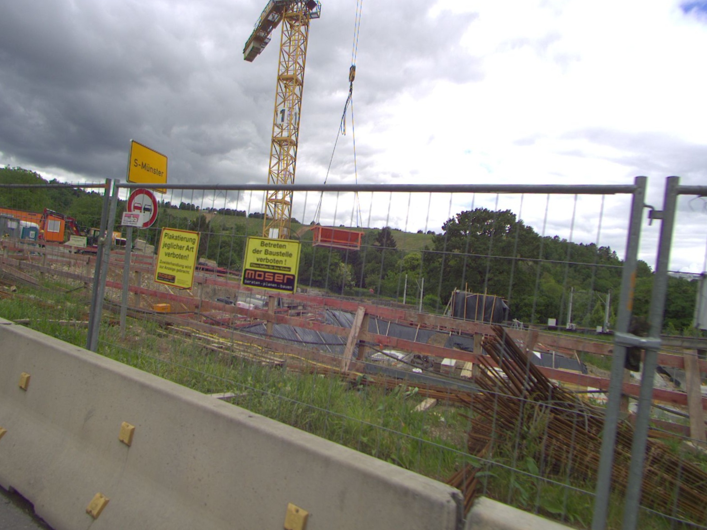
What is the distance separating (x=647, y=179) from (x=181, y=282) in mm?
2648

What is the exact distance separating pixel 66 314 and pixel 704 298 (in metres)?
8.13

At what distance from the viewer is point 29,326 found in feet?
19.9

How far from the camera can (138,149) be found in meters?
6.37

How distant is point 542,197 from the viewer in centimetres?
204

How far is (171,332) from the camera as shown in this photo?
7.98 m

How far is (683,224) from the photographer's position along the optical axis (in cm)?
180

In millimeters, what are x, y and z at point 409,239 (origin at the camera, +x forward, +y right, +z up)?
(2284, 276, 124)

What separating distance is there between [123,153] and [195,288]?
436 cm

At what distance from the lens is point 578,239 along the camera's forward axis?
1.91 m

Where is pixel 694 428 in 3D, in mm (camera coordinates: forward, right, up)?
(6046, 4403, -2048)

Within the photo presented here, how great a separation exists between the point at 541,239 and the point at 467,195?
8265 cm

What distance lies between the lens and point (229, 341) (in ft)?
25.9

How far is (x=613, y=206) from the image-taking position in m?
1.93

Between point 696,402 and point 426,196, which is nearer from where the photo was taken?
point 426,196

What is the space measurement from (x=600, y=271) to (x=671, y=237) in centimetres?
27

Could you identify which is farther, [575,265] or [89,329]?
[89,329]

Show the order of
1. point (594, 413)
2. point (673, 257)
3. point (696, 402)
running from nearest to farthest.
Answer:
1. point (673, 257)
2. point (696, 402)
3. point (594, 413)

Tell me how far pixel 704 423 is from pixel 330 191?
6194 mm

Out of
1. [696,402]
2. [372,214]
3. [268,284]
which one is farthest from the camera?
[696,402]

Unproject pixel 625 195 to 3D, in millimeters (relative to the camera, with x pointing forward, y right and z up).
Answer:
(1801, 1044, 256)

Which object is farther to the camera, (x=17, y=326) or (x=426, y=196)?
(x=17, y=326)

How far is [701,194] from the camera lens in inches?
70.3
